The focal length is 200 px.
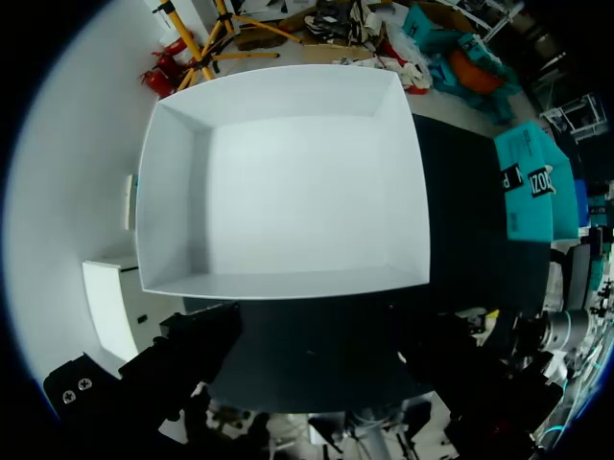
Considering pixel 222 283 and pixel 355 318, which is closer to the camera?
pixel 222 283

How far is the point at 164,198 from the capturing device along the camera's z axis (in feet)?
0.863

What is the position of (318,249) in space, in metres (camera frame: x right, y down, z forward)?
(0.010, 0.025, 0.344)

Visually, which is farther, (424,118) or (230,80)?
(424,118)

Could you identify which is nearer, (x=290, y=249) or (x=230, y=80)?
(x=230, y=80)

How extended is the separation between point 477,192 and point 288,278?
452mm

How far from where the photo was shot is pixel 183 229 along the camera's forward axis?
0.325 m

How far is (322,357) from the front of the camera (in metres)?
0.347

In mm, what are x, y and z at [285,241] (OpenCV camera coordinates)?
(-46, 12, 343)

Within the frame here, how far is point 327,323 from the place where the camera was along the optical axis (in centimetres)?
34.6

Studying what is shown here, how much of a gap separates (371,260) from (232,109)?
0.367 m

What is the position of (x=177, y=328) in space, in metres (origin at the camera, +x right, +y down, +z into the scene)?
(-0.049, 0.034, 0.056)

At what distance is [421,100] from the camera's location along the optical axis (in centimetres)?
111.5

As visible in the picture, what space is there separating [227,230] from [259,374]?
1.007 ft

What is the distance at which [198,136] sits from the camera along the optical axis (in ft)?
1.114

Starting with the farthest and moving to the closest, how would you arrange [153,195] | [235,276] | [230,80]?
1. [235,276]
2. [153,195]
3. [230,80]

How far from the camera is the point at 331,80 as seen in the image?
235 mm

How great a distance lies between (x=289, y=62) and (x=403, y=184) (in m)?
1.516

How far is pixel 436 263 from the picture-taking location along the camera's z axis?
1.140 ft

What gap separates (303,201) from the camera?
1.125ft

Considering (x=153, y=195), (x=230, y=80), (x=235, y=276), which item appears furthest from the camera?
(x=235, y=276)

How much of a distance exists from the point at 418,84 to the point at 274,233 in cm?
148.4

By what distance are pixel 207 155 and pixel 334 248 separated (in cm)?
30.3
